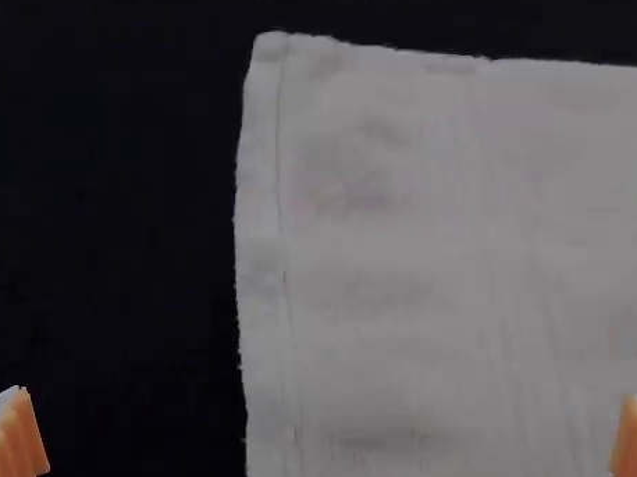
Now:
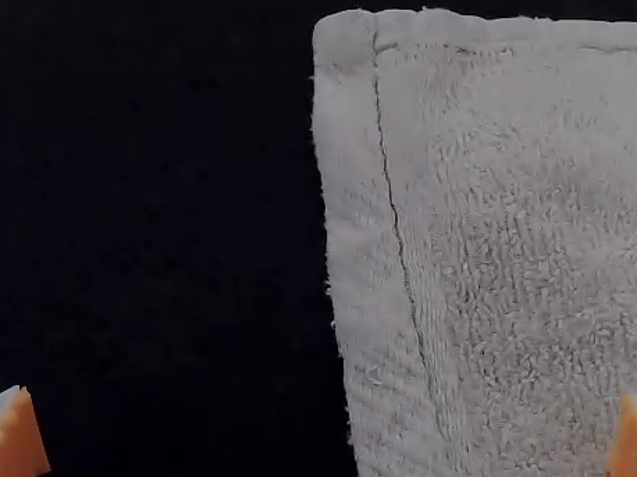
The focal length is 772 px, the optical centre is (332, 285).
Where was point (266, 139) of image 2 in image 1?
[225, 84]
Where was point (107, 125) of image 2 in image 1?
[142, 65]
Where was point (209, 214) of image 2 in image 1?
[189, 115]
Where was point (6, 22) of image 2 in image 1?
out of view
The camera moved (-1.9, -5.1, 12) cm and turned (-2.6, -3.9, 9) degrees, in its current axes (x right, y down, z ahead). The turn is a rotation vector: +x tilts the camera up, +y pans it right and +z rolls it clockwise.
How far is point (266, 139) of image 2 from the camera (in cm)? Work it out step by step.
In image 1: (225, 84)
Lens distortion: too large to triangulate
Estimated depth ~ 14.5 cm
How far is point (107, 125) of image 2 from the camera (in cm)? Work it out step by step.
In image 1: (142, 65)
Lens distortion: too large to triangulate
Estimated depth ~ 14.9 cm
